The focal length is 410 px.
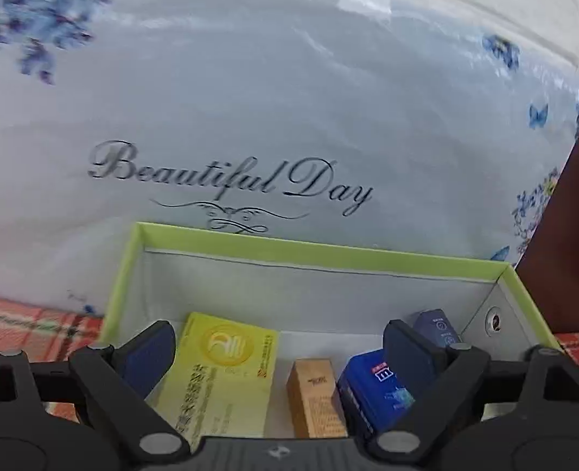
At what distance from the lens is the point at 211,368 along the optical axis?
0.803ft

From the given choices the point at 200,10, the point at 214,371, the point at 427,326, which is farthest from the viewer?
the point at 427,326

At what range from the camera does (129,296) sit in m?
0.209

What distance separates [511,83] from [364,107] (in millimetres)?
100

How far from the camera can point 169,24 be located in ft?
0.579

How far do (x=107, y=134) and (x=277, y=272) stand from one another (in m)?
0.137

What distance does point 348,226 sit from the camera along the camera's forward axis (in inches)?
10.18

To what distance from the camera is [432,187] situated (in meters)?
0.248

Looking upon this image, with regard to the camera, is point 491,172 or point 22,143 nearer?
point 22,143

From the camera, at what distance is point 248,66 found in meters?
0.194

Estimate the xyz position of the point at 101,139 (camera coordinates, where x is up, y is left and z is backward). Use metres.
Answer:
(0.054, 0.106, -0.206)

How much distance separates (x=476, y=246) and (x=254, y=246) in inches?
6.53

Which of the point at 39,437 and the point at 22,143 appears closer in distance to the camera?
the point at 39,437

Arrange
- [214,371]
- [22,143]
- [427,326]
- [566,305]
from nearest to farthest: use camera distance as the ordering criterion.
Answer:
[22,143] → [214,371] → [427,326] → [566,305]

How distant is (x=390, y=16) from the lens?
18.6 cm

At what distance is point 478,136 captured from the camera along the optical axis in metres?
0.230

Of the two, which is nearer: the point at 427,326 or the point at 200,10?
the point at 200,10

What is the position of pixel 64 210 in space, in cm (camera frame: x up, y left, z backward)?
(1.6, 14.4, -23.0)

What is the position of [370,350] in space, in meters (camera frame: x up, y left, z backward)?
(-0.089, -0.064, -0.303)

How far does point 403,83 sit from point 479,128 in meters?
0.061

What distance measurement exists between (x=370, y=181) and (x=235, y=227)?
0.089m

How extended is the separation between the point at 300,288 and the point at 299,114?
11.9 cm

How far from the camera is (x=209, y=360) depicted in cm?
24.9
